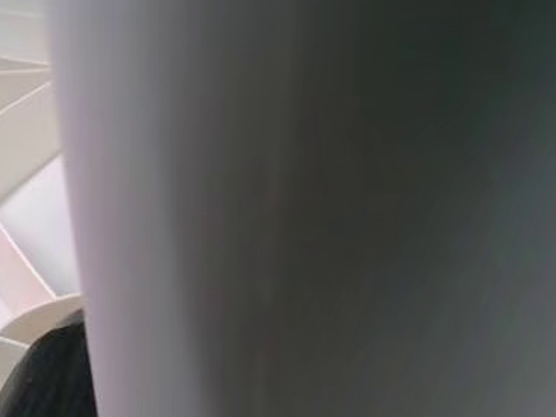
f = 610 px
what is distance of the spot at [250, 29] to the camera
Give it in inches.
approx. 1.7 in

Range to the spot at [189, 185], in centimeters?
approx. 4.7 cm

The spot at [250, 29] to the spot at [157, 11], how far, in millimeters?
approx. 7 mm

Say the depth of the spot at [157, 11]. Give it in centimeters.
approx. 4.3 cm

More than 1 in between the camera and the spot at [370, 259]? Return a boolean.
true

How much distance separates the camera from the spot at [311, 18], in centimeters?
approx. 4.2 cm

